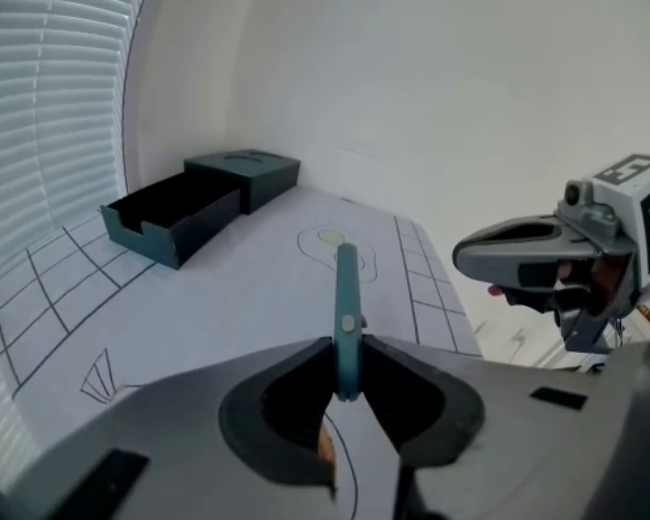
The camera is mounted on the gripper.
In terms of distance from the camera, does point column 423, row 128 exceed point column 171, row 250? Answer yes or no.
Yes.
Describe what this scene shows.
A gripper holds a slim teal object upright over a white surface with black line drawings, including grids and a fried egg shape. A dark teal box with an open, tray-like part sits toward the back left, near window blinds. A second gripper device is visible on the right against a plain pale wall.
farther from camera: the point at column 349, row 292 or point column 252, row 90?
Point column 252, row 90.
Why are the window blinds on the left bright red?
They aren't red; they're pale white or bluish.
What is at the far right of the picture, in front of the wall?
It is another grey and white gripper device with dark jaws.
